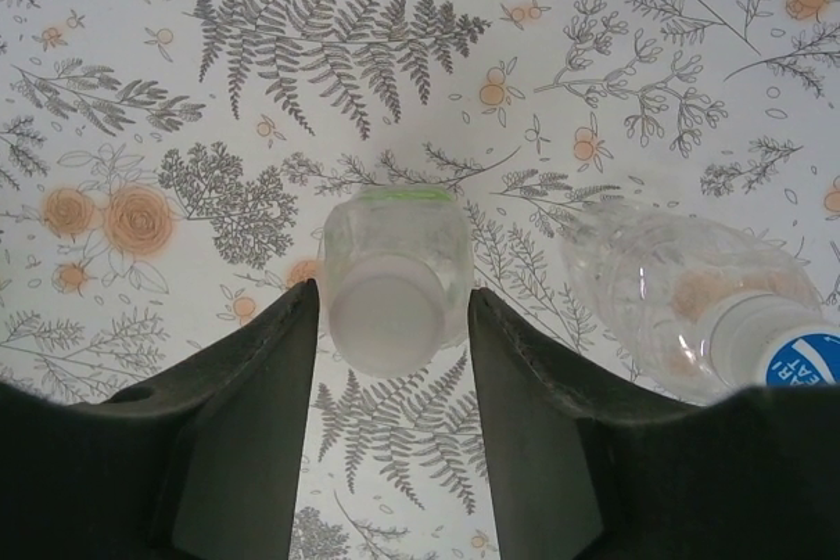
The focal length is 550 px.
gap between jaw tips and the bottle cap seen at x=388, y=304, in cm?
0.9 cm
